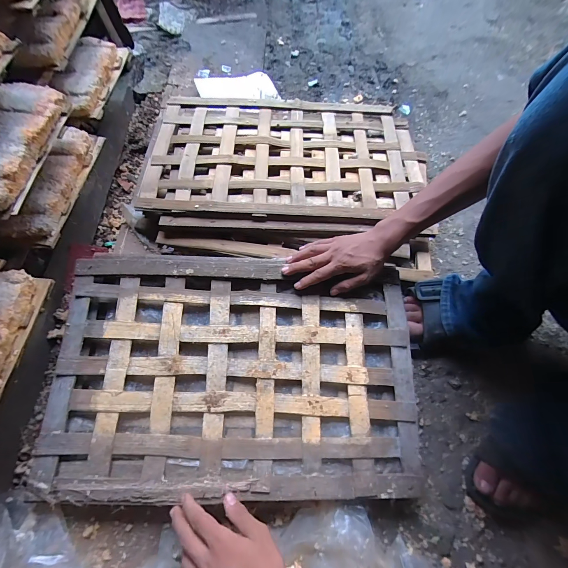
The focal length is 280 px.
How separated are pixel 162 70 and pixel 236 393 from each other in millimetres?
864

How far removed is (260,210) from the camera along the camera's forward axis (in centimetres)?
52.5

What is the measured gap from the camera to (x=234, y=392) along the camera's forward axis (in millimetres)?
423

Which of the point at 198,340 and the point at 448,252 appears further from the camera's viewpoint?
the point at 448,252

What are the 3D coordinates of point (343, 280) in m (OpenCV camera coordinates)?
(0.097, -0.006, 0.456)

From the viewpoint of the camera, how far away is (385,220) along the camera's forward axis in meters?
0.45

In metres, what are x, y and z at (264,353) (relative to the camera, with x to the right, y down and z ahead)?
(-0.032, 0.110, 0.442)

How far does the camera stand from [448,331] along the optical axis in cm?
46.6

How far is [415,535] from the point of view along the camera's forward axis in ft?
1.37

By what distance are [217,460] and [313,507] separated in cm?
16.5

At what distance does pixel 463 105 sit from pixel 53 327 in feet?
3.59

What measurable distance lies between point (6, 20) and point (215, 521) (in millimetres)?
759

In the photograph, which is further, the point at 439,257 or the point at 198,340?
the point at 439,257

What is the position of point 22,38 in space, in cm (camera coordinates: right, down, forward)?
(-41.1, -38.7, 43.8)

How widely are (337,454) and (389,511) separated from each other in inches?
5.50

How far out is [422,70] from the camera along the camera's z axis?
84.1 centimetres

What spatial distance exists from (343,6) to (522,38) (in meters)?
0.62

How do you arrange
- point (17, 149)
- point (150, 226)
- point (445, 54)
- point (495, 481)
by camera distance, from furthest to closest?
point (445, 54) > point (150, 226) > point (495, 481) > point (17, 149)

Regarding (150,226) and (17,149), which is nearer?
(17,149)

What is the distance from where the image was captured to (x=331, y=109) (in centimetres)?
66.2

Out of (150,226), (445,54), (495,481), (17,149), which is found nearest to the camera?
(17,149)

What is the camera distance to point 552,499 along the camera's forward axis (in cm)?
40.3

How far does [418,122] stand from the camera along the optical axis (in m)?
0.76
